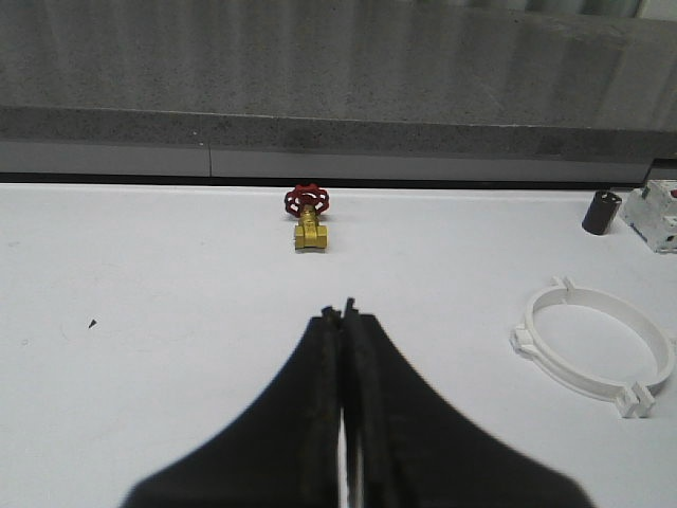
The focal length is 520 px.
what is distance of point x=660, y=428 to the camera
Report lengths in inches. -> 16.3
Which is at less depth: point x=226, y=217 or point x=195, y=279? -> point x=195, y=279
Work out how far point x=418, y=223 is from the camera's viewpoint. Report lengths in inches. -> 24.6
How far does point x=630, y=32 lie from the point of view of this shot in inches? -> 47.5
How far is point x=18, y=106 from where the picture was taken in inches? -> 22.3
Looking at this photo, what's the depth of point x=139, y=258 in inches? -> 20.9
